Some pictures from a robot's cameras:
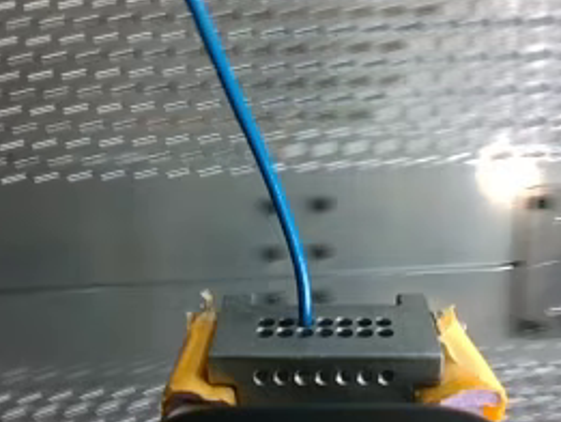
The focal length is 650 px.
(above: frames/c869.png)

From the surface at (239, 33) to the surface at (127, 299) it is eighteen centimetres.
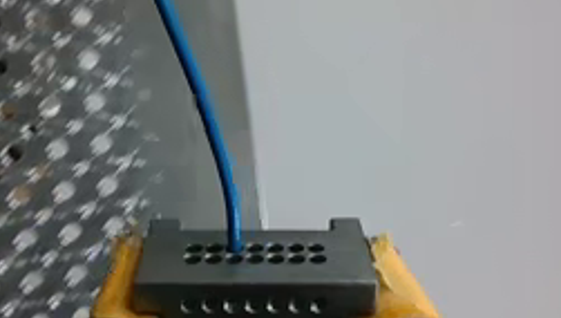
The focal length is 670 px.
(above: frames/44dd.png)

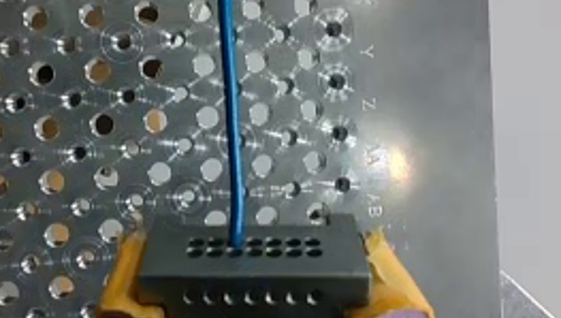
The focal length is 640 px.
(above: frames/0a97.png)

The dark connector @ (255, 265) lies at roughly eleven centimetres from the camera.
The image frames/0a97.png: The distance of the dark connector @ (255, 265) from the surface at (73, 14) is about sixteen centimetres.
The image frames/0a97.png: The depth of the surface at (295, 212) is twenty-five centimetres.
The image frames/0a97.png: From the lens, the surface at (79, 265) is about twenty-four centimetres away.
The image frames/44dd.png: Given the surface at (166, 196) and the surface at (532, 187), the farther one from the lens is the surface at (532, 187).
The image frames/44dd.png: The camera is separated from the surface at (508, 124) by thirty-six centimetres.
